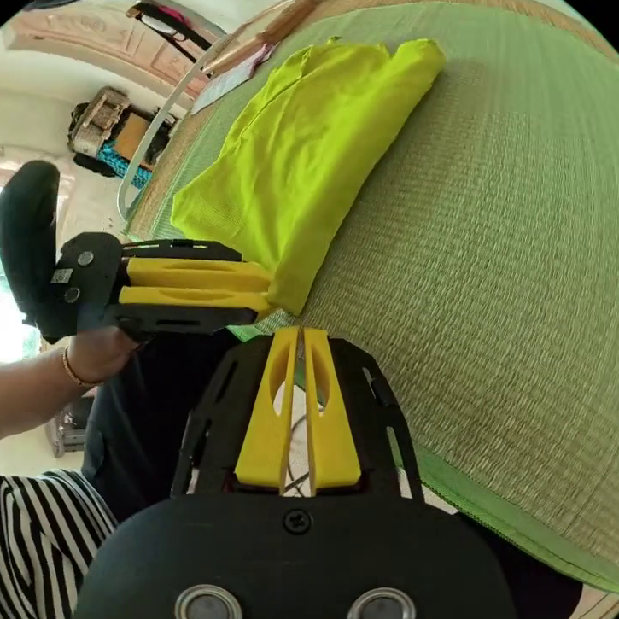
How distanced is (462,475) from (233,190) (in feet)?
1.214

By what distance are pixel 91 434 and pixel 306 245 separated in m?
0.366

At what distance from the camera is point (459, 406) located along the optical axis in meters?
0.122

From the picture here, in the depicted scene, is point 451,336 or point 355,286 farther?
point 355,286

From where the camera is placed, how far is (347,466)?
0.190 ft

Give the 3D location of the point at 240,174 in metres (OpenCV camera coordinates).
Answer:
(-0.088, -0.179, 0.282)

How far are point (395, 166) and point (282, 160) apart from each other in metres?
0.137

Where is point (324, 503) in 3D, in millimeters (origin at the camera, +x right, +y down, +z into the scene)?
(4, 44, 44)

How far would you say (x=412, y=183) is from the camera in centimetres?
16.8

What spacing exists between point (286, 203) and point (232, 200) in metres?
0.092

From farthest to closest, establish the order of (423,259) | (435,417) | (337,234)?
1. (337,234)
2. (423,259)
3. (435,417)

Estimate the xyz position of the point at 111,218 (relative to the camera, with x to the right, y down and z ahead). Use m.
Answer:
(-2.135, -1.070, 1.977)

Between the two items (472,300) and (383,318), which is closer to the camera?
(472,300)

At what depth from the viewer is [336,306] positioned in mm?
184

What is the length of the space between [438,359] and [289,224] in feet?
0.587

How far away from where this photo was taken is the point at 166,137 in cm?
149.0

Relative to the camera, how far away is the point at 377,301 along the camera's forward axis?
0.166 meters

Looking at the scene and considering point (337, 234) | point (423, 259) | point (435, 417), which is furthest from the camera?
point (337, 234)

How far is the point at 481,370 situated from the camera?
0.393 ft

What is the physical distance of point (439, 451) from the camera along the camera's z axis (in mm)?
121

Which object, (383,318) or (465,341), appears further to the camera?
(383,318)

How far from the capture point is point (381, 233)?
176mm

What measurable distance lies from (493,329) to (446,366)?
3.7cm
